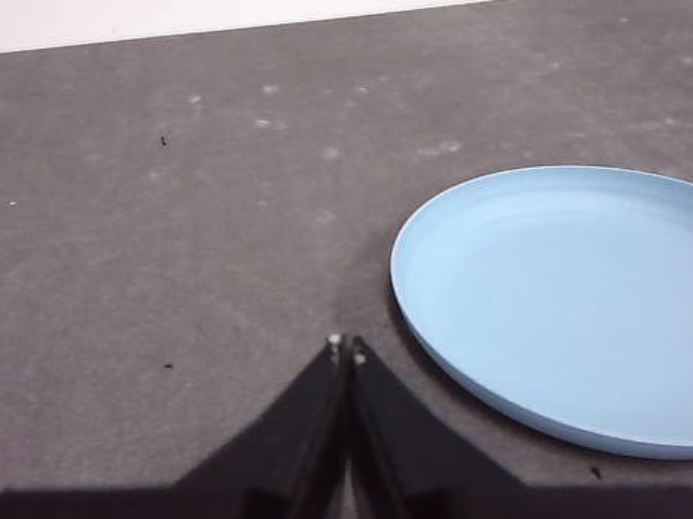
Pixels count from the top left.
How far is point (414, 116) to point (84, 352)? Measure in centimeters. 31.8 centimeters
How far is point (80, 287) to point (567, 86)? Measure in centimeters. 42.3 centimeters
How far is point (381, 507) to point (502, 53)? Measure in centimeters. 61.3 centimeters
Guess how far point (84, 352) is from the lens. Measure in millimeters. 307 millimeters
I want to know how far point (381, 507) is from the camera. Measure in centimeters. 8.9 centimeters
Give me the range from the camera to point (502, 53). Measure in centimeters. 63.8 centimeters
